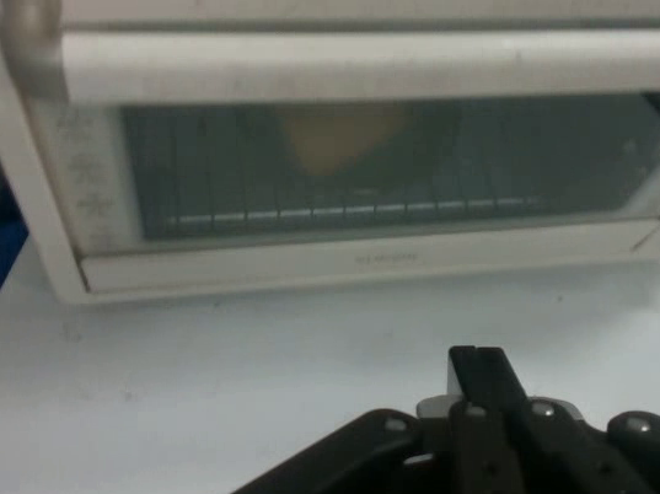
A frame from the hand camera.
What's the distance to the spot at <37, 267> from the camera position, in mm? Return JSON.
=> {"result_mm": 555}
Find the distance between the spot at <505, 188> and the camera. Use mm. Return JSON.
=> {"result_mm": 500}
Estimate the distance between the camera and the spot at <600, 397>. Use mm. Return JSON.
=> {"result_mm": 550}
How far off is the spot at <316, 59> from whoever took this picture, in mm? Return JSON.
=> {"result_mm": 292}
Please tell me the depth of the spot at <20, 30> as seen from the camera. Use mm. Return JSON.
=> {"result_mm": 261}
The spot at <293, 43> closer than 200 millimetres to the lens? Return JSON.
=> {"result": false}
